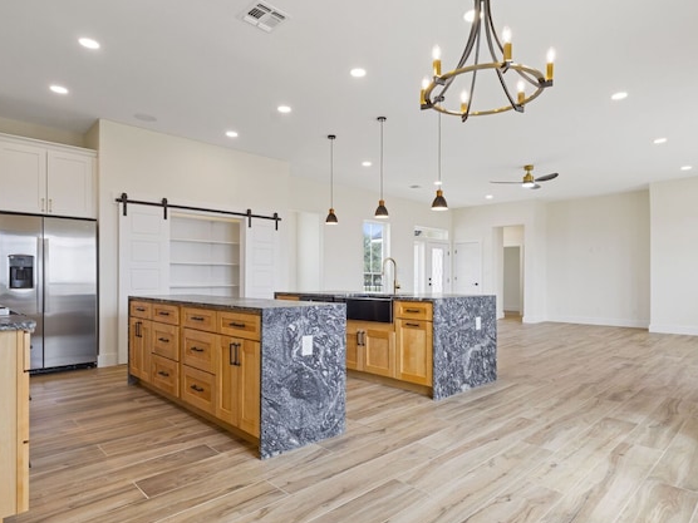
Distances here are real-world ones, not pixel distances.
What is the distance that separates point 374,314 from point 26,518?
9.68 feet

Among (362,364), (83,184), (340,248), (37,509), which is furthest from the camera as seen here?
(340,248)

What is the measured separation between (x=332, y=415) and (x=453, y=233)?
9719 mm

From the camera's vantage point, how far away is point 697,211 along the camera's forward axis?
307 inches

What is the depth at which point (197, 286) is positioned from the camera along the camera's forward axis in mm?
6825

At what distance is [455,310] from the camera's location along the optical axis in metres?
3.98

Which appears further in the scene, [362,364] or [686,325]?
[686,325]

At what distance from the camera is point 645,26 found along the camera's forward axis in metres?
3.23

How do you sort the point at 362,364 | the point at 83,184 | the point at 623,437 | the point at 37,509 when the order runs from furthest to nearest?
the point at 83,184 > the point at 362,364 > the point at 623,437 > the point at 37,509

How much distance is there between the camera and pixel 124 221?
5.55 m

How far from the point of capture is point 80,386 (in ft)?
14.3

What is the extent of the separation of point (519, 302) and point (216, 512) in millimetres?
12796

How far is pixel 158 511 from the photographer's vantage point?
1.99m

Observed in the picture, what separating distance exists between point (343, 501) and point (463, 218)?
412 inches

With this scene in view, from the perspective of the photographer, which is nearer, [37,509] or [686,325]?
[37,509]

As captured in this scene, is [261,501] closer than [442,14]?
Yes

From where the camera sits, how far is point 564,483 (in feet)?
7.14

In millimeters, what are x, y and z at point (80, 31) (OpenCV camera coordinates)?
(-2154, -1847, 3577)

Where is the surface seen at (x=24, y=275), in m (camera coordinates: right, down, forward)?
(-3.63, 0.16, 4.90)

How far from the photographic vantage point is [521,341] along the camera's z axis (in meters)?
7.12

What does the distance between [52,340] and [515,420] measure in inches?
201

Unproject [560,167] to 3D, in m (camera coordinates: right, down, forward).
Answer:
(3.74, -1.66, 7.36)

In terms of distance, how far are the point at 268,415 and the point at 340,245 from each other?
6.61 m
